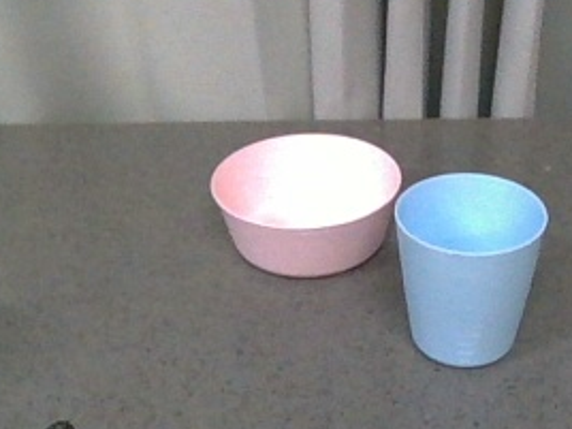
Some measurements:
Could you tell me whether the cup at (472, 229) would fit into a gap 9 cm wide? -> Yes
